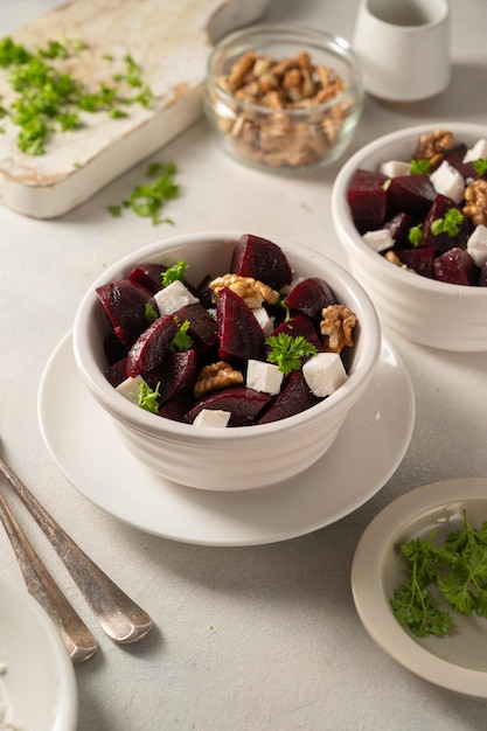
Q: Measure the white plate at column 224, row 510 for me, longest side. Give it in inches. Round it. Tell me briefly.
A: Somewhere around 6 inches.
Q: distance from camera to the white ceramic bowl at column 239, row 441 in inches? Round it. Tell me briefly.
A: Around 26 inches.
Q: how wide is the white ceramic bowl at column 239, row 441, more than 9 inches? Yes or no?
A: No
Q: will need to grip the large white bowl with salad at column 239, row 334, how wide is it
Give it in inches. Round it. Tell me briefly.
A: Looks like 6 inches.
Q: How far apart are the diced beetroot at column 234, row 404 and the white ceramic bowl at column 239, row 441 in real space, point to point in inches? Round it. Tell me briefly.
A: Around 1 inch, point to point.
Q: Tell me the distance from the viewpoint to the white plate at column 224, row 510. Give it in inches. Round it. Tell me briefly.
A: 27 inches or so.
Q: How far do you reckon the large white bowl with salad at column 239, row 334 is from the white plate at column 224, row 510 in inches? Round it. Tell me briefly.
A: About 3 inches.
